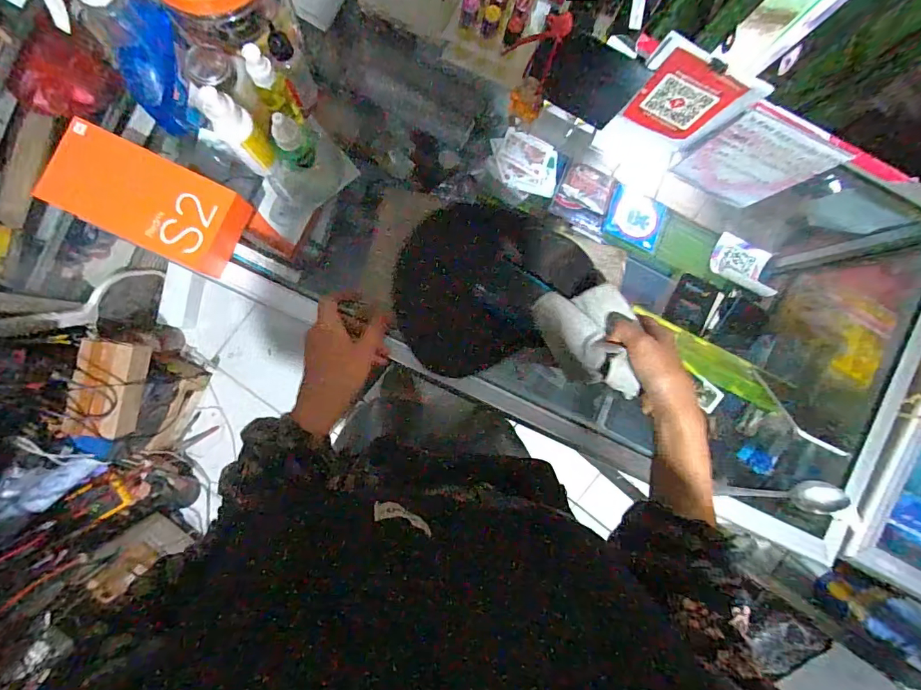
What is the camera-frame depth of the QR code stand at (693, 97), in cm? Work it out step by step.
Edge pixels: (707, 52), (630, 158)
Physical span parallel to the image plane ≈ 13.0 cm
Apparent span = √((707 − 630)² + (158 − 52)²) = 131 px
Focal length ≈ 460 px
Depth = focal length × physical span ÷ apparent span = 460 × 13.0 ÷ 131 = 45.6 cm
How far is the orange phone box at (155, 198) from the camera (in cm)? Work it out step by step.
Edge pixels: (51, 155), (237, 244)
Physical span parallel to the image plane ≈ 21.6 cm
Apparent span = √((237 − 51)² + (244 − 155)²) = 206 px
Depth = focal length × physical span ÷ apparent span = 460 × 21.6 ÷ 206 = 48.2 cm
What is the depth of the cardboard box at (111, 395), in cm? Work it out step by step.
Edge pixels: (116, 342), (96, 437)
Physical span parallel to the image plane ≈ 21.6 cm
Apparent span = √((116 − 96)² + (437 − 342)²) = 97 px
Depth = focal length × physical span ÷ apparent span = 460 × 21.6 ÷ 97 = 102.4 cm
